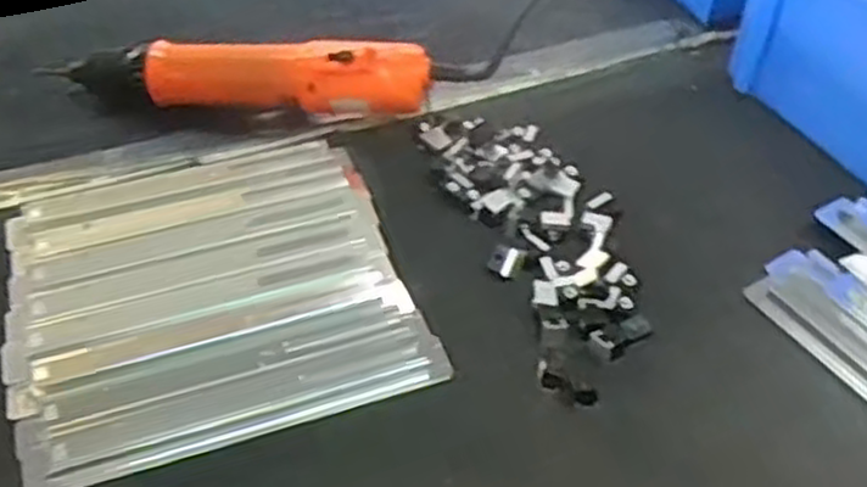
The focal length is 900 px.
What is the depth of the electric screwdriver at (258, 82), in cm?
60.0
